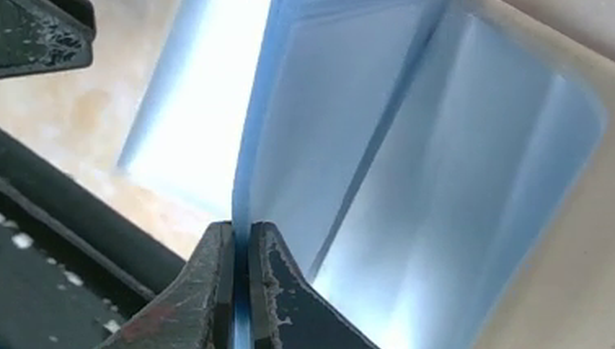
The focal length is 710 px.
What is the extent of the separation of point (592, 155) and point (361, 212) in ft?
0.19

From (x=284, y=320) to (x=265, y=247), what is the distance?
0.105 ft

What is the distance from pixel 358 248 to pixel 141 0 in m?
0.11

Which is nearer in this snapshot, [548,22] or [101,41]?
[548,22]

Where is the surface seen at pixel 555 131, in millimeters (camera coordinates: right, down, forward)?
(57, -10, 166)

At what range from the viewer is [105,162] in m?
0.26

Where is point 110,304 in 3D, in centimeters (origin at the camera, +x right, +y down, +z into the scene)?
(-7.6, 5.0, 26.9)

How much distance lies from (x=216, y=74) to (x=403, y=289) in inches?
3.46

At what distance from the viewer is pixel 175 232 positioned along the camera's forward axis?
243mm

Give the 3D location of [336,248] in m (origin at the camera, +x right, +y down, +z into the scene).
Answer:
(0.008, 0.020, 0.197)

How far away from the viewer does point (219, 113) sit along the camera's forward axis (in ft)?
0.73

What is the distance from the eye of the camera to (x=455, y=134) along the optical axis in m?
0.18

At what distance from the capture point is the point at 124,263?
0.886 ft

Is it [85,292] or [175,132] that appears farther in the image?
[85,292]

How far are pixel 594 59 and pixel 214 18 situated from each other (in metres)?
0.11

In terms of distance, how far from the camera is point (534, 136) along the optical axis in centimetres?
16.9

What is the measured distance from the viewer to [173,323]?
0.09 metres

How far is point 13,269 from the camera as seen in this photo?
29.9 cm

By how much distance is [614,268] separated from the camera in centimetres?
16.7

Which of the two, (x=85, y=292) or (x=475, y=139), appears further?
(x=85, y=292)

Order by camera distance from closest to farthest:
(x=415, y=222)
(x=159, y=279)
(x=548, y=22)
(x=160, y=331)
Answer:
(x=160, y=331)
(x=548, y=22)
(x=415, y=222)
(x=159, y=279)

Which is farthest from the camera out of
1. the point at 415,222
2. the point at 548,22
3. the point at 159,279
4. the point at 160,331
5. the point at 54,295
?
the point at 54,295

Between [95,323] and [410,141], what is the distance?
15.7 cm
